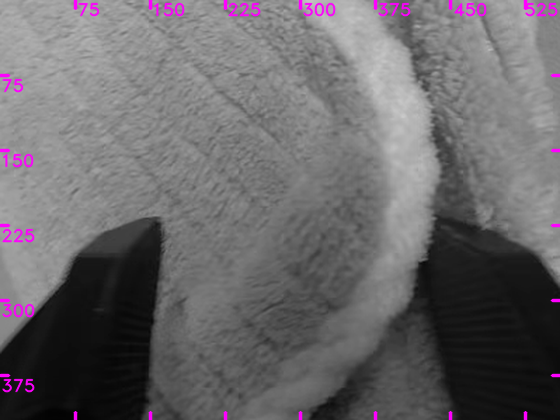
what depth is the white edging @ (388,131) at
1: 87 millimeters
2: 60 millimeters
1: 87 millimeters
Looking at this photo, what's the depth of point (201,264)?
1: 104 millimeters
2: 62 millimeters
1: 104 millimeters
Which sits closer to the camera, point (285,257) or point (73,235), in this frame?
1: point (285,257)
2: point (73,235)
1: point (285,257)
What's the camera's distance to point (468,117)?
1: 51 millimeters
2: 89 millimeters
2: 89 millimeters
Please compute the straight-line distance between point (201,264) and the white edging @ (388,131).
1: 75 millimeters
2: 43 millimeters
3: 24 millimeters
2: 43 millimeters
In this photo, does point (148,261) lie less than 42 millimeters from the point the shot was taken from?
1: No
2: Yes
1: No
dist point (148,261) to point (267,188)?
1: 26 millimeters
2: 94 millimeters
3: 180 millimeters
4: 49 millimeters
1: 26 millimeters
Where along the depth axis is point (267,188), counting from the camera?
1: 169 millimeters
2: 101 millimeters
2: 101 millimeters
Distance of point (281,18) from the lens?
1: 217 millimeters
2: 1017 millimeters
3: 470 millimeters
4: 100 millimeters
4: 100 millimeters
